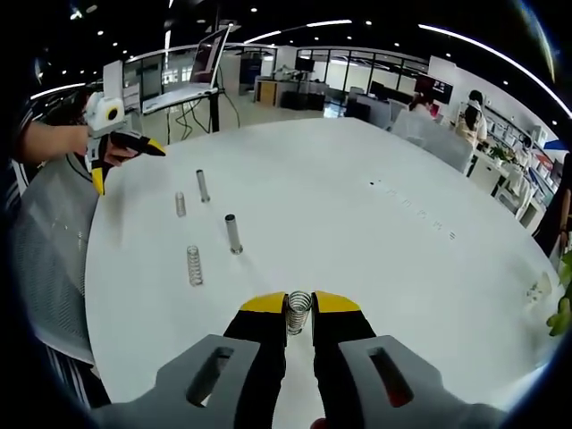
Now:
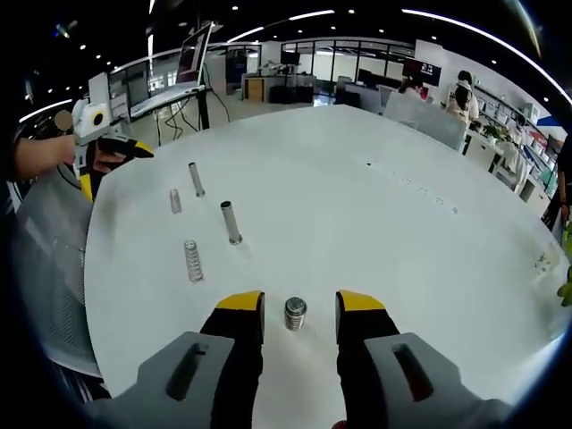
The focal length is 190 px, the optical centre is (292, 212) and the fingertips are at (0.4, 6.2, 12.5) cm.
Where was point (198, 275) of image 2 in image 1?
[198, 280]
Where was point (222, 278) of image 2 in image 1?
[222, 284]
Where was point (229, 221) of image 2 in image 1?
[231, 232]
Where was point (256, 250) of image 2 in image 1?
[256, 261]
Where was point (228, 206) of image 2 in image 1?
[232, 219]
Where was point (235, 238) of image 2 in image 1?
[236, 248]
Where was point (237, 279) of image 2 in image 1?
[235, 286]
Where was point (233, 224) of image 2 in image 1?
[235, 236]
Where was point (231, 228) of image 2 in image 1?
[233, 239]
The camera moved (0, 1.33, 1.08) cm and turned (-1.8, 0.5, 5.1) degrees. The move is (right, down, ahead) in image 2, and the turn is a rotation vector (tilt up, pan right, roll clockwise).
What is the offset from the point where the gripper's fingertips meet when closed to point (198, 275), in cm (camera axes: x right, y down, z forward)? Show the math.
Same point in image 1: (198, 280)
Lens distortion: too large to triangulate
Depth ≈ 18.2 cm
Right of the camera ≈ -10.4 cm
Down from the camera ≈ 7.0 cm
From the fingertips = (right, down, depth) - fingertips = (-10.4, 7.0, 18.2) - (0.4, 6.2, 12.5) = (-10.8, 0.8, 5.7) cm
Between the fingers? no
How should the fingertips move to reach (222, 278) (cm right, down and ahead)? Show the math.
Same point in image 1: (222, 284)
Lens distortion: small
With the camera's turn undone = (222, 284) rotated by (1.8, -0.5, -5.1) degrees = (227, 283)
Parallax in x = 227 - 222 = 5 px, too small to triangulate
Depth ≈ 18.3 cm
Right of the camera ≈ -7.4 cm
Down from the camera ≈ 7.0 cm
From the fingertips = (right, down, depth) - fingertips = (-7.4, 7.0, 18.3) - (0.4, 6.2, 12.5) = (-7.8, 0.8, 5.8) cm
Between the fingers? no
